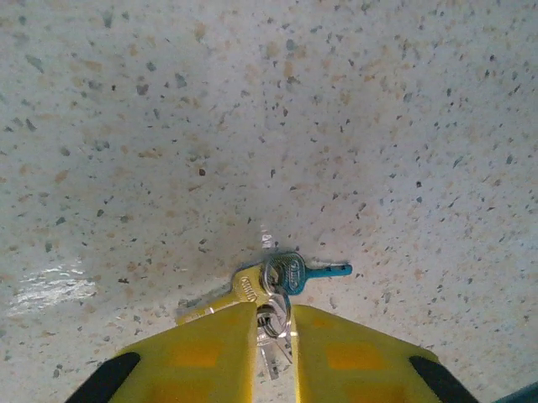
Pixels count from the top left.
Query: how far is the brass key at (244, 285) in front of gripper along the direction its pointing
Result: Still 17 millimetres.
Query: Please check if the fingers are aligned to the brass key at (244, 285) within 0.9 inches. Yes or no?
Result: Yes
